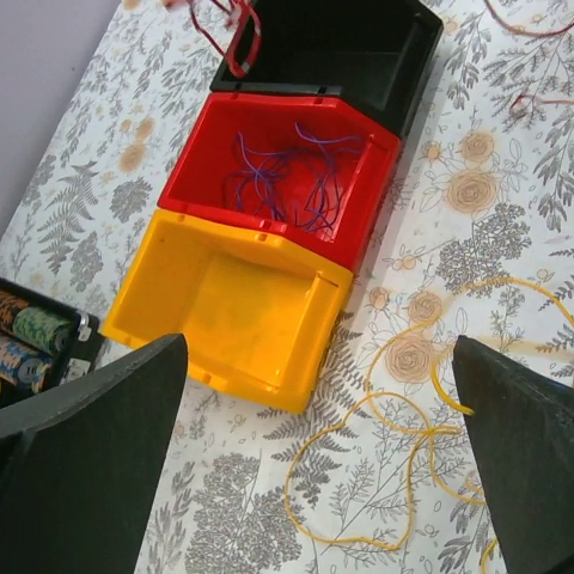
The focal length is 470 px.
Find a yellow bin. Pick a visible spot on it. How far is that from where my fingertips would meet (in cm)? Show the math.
Where the fingertips would meet: at (319, 348), depth ≈ 14.9 cm
Yellow bin: at (255, 301), depth ≈ 43.5 cm
Forward = object depth - fingertip depth = 43.5 - 14.9 = 28.6 cm
Right of the fingertips ≈ -6.2 cm
Down from the fingertips ≈ -0.8 cm
Total distance = √(forward² + right² + down²) = √(28.6² + (-6.2)² + (-0.8)²) = 29.3 cm
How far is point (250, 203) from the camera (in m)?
0.467
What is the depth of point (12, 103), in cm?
61.1
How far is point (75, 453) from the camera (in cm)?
8.5
